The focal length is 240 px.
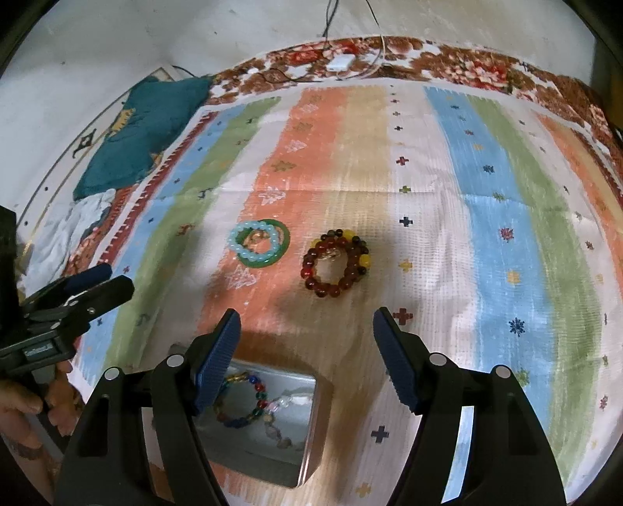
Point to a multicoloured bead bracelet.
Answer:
(245, 400)

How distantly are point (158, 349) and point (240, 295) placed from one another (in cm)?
14.0

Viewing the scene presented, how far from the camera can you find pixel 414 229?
0.262 metres

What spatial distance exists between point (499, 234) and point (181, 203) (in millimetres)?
520

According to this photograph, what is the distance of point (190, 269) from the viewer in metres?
0.310

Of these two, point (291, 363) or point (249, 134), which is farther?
point (249, 134)

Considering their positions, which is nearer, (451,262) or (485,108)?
(451,262)

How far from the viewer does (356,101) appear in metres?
0.457

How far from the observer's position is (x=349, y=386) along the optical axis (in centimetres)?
19.3

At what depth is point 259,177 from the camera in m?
0.380

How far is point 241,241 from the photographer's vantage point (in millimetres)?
318

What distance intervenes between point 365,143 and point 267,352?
1.148ft

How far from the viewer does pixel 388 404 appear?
0.563ft

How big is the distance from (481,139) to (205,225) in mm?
505

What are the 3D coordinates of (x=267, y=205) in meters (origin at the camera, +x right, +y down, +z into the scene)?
(-0.062, -0.072, 0.341)

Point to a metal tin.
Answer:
[312, 440]

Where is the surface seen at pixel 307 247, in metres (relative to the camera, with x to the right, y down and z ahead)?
(-0.004, -0.009, 0.287)

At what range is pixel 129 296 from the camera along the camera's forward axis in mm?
129

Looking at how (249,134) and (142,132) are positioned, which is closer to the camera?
(249,134)
